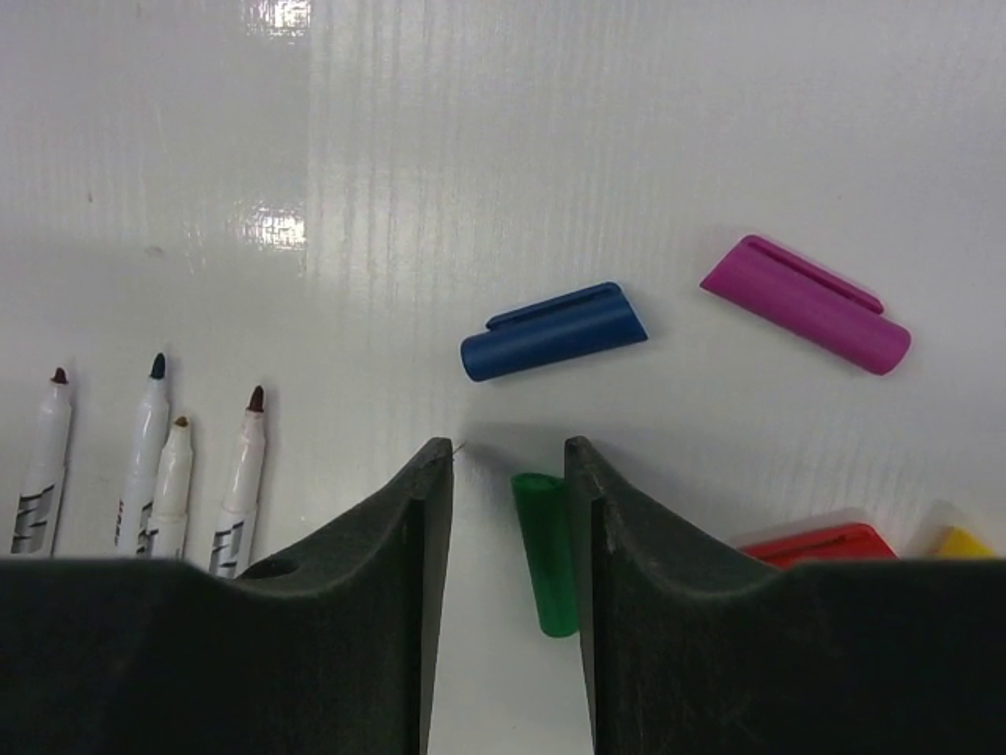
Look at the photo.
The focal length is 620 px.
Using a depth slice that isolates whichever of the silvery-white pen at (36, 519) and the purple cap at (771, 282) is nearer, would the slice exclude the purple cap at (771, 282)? No
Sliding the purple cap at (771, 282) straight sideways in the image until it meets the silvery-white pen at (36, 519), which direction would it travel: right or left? Left
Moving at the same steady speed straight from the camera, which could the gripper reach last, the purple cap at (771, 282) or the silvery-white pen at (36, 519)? The silvery-white pen
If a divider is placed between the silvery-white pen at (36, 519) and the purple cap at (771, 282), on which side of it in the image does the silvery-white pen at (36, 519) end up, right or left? Left
